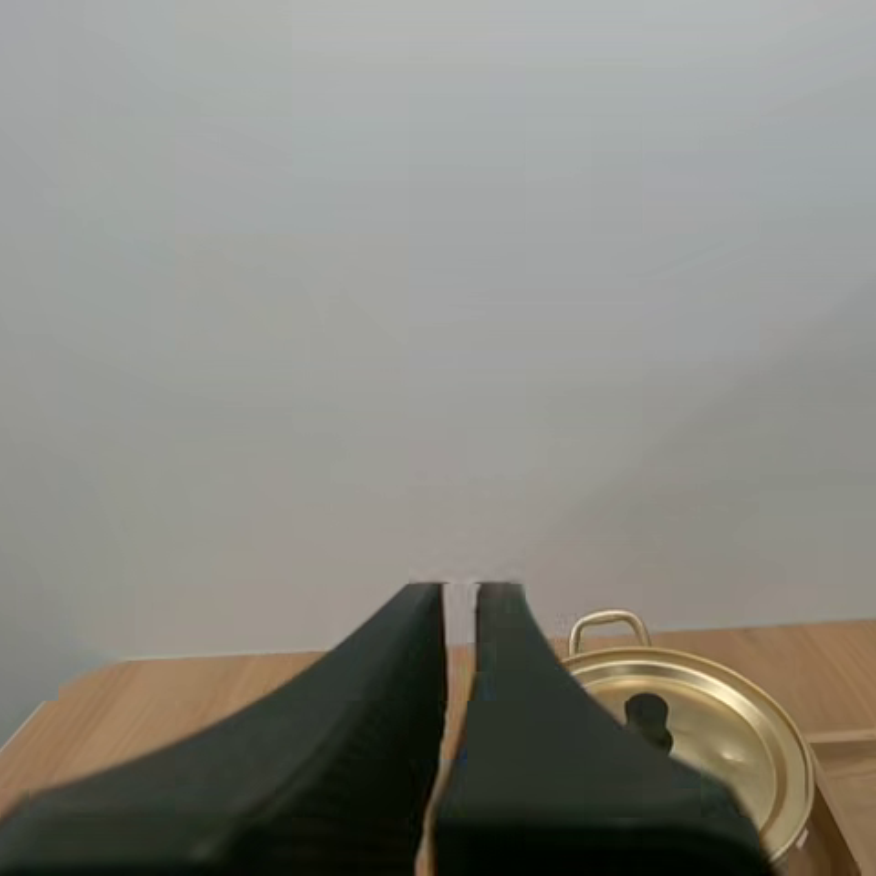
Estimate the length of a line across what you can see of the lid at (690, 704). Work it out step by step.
Physical size ≈ 16.9 cm
Endpoints: (591, 615), (809, 812)
Apparent size = √((809 − 591)² + (812 − 615)²) = 294 px
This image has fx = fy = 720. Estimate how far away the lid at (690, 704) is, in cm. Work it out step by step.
Distance = focal length × physical size / apparent size = 720 × 16.9 / 294 = 41.4 cm
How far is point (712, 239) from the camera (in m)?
0.483
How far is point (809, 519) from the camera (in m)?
0.562
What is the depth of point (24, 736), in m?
0.507
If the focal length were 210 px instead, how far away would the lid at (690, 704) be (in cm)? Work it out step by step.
Distance = focal length × physical size / apparent size = 210 × 16.9 / 294 = 12.1 cm
